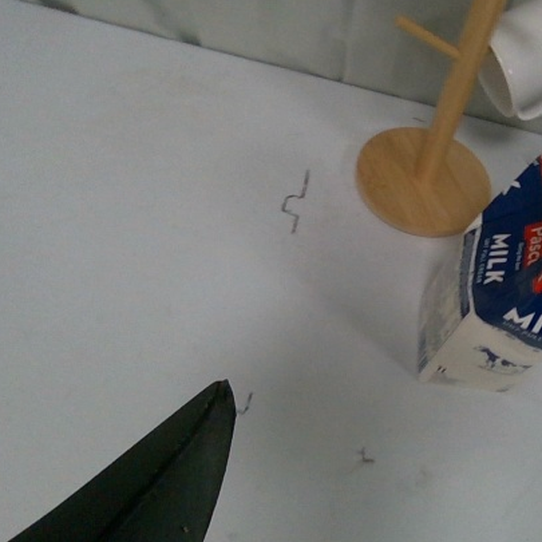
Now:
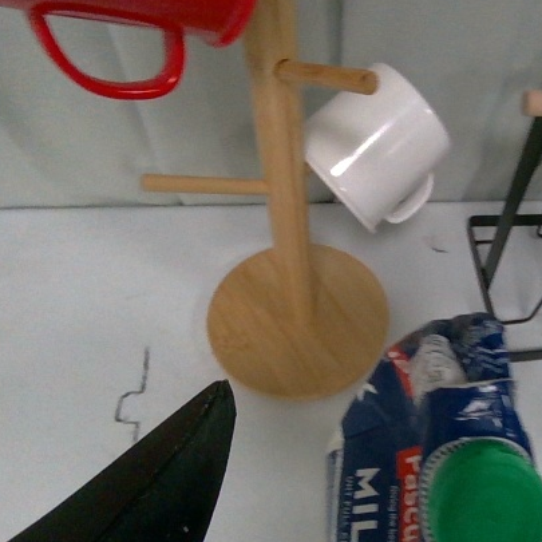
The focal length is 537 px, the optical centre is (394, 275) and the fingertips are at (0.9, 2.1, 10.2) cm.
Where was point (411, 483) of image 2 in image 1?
[534, 241]
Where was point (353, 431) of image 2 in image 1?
[492, 217]
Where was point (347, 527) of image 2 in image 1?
[484, 262]
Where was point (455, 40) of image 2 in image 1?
out of view
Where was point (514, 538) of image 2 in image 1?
out of view
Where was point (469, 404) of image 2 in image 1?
out of view
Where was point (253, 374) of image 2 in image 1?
[387, 205]
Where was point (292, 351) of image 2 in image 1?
[417, 199]
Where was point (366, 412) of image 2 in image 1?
[506, 202]
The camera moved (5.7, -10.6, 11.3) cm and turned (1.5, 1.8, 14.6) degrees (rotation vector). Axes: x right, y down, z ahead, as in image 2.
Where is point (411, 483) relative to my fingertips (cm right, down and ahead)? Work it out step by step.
Match in image 1: (534, 241)
Lens distortion: small
Without the rotation = (534, 241) rotated by (-1.5, -1.8, -14.6) degrees = (505, 223)
Disparity in y = 223 - 483 = -260 px
Pixels from centre = 223 - 275 = -52 px
Depth = (focal length × move down - pixels from centre × move ahead) / disparity = (537 × (-10.6) - (-52) × 11.3) / (-260) = (-5692.2 - (-587.6)) / (-260) = -5104.6 / (-260) = 19.6 cm
Right of the camera = (x - centre x) × depth / focal length = (411 - 394) × 19.6 / 537 = 0.6 cm
Down from the camera = (y - centre y) × depth / focal length = (483 - 275) × 19.6 / 537 = 7.6 cm
Offset = (right, down, depth) - fingertips = (0.6, 7.6, 19.6) - (0.9, 2.1, 10.2) = (-0.3, 5.5, 9.4) cm
Between the fingers? no
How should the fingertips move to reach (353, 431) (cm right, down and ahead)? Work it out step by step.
Match in image 1: (492, 217)
Lens distortion: small
Without the rotation = (492, 217) rotated by (-1.5, -1.8, -14.6) degrees = (459, 211)
Disparity in y = 211 - 431 = -220 px
Pixels from centre = 211 - 275 = -64 px
Depth = (focal length × move down - pixels from centre × move ahead) / disparity = (537 × (-10.6) - (-64) × 11.3) / (-220) = (-5692.2 - (-723.2)) / (-220) = -4969 / (-220) = 22.6 cm
Right of the camera = (x - centre x) × depth / focal length = (353 - 394) × 22.6 / 537 = -1.7 cm
Down from the camera = (y - centre y) × depth / focal length = (431 - 275) × 22.6 / 537 = 6.6 cm
Offset = (right, down, depth) - fingertips = (-1.7, 6.6, 22.6) - (0.9, 2.1, 10.2) = (-2.6, 4.5, 12.4) cm
Between the fingers? no
